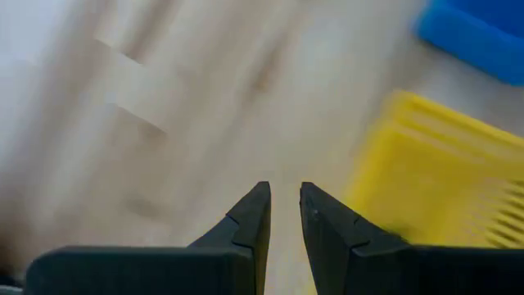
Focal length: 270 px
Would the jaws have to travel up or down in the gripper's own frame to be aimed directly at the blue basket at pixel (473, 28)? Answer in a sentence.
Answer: In the gripper's own frame, the vertical direction toward the blue basket at pixel (473, 28) is up.
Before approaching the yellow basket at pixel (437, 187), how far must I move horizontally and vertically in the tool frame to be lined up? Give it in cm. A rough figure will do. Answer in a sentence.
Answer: It's 13cm to the right and 4cm down in the gripper's frame.
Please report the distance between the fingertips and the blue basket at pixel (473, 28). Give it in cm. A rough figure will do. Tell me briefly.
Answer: About 15cm.
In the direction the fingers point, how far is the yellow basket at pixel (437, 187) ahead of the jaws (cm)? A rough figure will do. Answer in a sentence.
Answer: I'd say 9cm.
